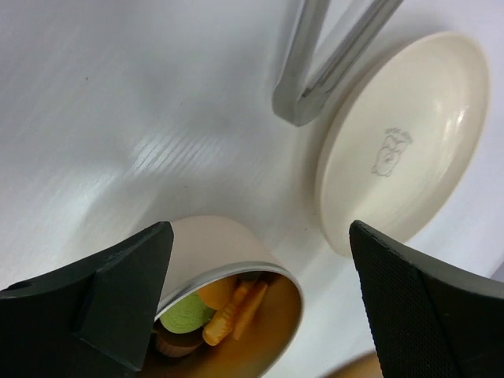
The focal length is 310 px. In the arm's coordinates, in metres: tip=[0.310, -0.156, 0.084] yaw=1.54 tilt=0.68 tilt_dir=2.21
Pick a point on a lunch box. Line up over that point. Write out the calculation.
Lunch box: at (237, 261)
Going straight down, the gripper lands at: (206, 182)
Error right in the picture ≈ -0.008 m, ignoring height (the point only appears right of the landing spot because of the viewpoint)
Error up in the picture ≈ -0.021 m
Picture right, in the arm's axes = (cos(yaw), sin(yaw)) = (cos(1.54), sin(1.54)) = (0.031, 1.000)
Picture up, in the arm's axes = (-sin(yaw), cos(yaw)) = (-1.000, 0.031)
Move = error right · picture right + error up · picture up = -0.008 · (0.031, 1.000) + (-0.021) · (-1.000, 0.031) = (0.021, -0.009) m
Goal = tip + move = (0.310, -0.156) + (0.021, -0.009) = (0.331, -0.165) m
Length of the move = √(0.021² + (-0.009)²) = 0.023 m
Lined up already (within 0.02 m)? 0.023 ≥ 0.02, so no
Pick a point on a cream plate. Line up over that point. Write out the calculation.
Cream plate: at (405, 142)
Going straight down, the gripper lands at: (206, 182)
Error right in the picture ≈ 0.190 m
Error up in the picture ≈ -0.004 m
Picture right, in the arm's axes = (cos(yaw), sin(yaw)) = (cos(1.54), sin(1.54)) = (0.031, 1.000)
Picture up, in the arm's axes = (-sin(yaw), cos(yaw)) = (-1.000, 0.031)
Move = error right · picture right + error up · picture up = 0.190 · (0.031, 1.000) + (-0.004) · (-1.000, 0.031) = (0.010, 0.190) m
Goal = tip + move = (0.310, -0.156) + (0.010, 0.190) = (0.320, 0.034) m
Length of the move = √(0.010² + 0.190²) = 0.190 m
Lined up already (within 0.02 m)? 0.190 ≥ 0.02, so no
